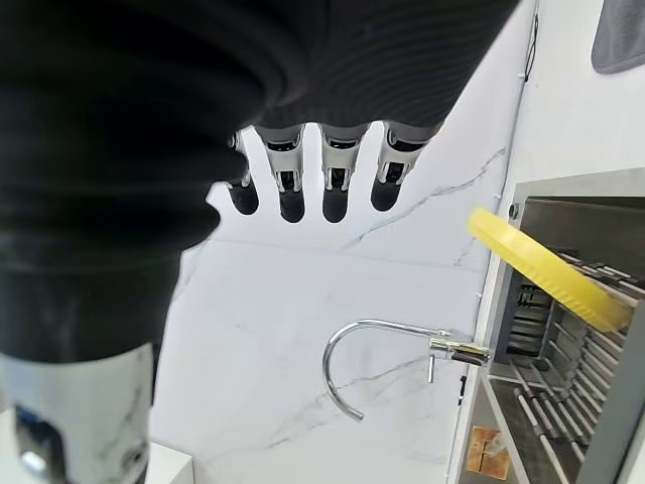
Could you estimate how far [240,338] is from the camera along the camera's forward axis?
89.3 centimetres

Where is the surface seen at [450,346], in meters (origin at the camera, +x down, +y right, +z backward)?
(0.160, 0.266, -0.590)

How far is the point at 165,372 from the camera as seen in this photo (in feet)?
3.369

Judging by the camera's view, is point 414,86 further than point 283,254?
No

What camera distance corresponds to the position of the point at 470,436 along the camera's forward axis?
25.31 inches

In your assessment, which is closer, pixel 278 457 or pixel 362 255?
pixel 362 255

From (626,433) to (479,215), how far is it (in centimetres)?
23.5

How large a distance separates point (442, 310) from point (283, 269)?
15.13 inches

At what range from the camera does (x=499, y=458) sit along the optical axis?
24.90 inches

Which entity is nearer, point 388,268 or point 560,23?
point 560,23

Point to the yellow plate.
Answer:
(550, 271)

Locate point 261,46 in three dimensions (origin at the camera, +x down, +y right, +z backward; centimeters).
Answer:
(-3.5, -0.7, -5.2)

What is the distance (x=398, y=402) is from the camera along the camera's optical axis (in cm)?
78.6

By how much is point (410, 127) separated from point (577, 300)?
0.290 m

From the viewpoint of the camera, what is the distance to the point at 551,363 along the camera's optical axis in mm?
492

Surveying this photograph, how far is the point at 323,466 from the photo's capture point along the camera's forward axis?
908mm

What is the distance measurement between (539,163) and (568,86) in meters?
0.106

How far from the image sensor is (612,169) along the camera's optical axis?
27.5 cm
